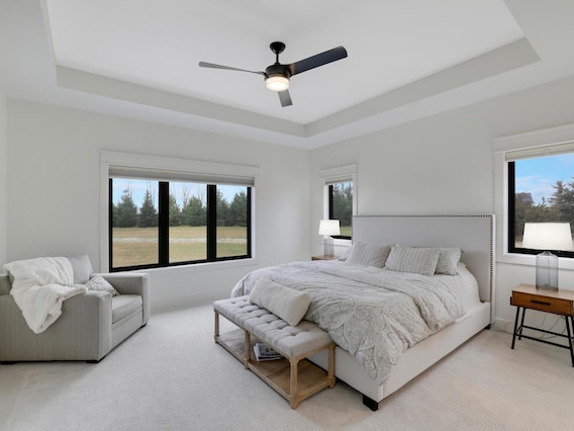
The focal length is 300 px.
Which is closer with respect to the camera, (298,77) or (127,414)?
(127,414)

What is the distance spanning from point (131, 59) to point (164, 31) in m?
0.65

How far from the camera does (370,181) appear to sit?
4726 millimetres

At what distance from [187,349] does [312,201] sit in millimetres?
3592

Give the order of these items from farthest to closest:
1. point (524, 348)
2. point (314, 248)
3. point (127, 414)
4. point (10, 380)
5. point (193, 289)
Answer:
point (314, 248), point (193, 289), point (524, 348), point (10, 380), point (127, 414)

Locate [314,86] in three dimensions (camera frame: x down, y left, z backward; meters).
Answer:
(-1.55, -0.34, -3.58)

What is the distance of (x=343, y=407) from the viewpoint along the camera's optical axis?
2.08 m

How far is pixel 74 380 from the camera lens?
244cm

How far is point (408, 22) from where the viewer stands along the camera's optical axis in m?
2.39

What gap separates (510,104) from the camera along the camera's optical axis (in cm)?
321

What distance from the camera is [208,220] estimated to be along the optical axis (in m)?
4.85

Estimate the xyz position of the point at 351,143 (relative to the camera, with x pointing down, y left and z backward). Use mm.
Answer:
(-1226, -1095, -5033)

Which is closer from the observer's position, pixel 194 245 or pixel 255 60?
pixel 255 60

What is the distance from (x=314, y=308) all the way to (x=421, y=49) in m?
2.55

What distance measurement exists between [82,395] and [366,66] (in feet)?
12.5

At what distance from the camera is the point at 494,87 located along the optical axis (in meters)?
3.06

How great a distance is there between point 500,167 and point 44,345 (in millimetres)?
4857

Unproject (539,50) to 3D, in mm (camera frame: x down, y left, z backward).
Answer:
(-1349, -2061, -2383)

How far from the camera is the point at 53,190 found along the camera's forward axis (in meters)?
3.55

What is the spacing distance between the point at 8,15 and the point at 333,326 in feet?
10.0

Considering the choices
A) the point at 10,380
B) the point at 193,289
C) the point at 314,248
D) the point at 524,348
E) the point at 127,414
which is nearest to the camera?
the point at 127,414

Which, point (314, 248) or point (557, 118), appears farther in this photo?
point (314, 248)

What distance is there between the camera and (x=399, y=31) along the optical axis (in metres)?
2.50
